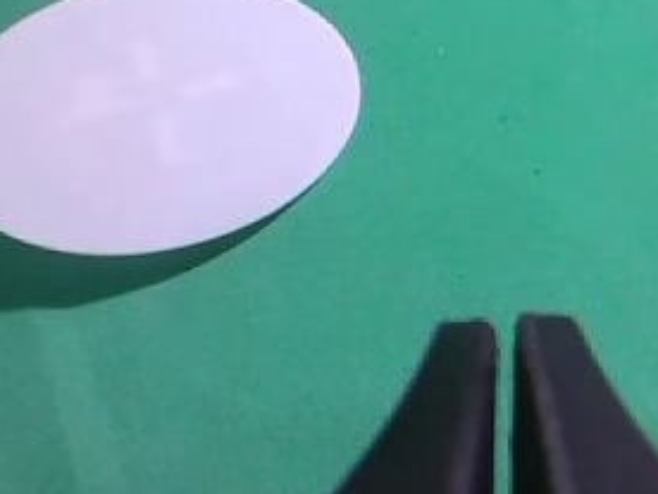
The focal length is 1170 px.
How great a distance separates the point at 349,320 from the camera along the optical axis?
289mm

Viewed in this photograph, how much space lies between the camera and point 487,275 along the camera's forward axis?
28.8 centimetres

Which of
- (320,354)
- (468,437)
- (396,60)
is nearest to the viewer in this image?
(468,437)

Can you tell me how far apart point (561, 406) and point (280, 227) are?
8.69 inches

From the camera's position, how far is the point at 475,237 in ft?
0.976

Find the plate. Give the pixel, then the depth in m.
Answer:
[153,110], 0.348 m

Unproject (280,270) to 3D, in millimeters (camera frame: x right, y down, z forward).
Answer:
(-12, 6, 305)

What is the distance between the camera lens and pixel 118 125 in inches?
13.61

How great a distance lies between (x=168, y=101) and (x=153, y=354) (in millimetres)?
87

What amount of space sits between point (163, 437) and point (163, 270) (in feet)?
0.166

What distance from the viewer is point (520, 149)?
31.5 cm

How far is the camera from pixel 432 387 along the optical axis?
102mm

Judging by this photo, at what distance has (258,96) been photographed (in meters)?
0.346

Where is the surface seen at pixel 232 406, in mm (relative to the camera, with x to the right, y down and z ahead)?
(-21, 36, 280)

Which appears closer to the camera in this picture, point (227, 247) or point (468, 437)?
point (468, 437)

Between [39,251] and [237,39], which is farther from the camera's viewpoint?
[237,39]

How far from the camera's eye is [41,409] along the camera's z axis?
0.292 metres
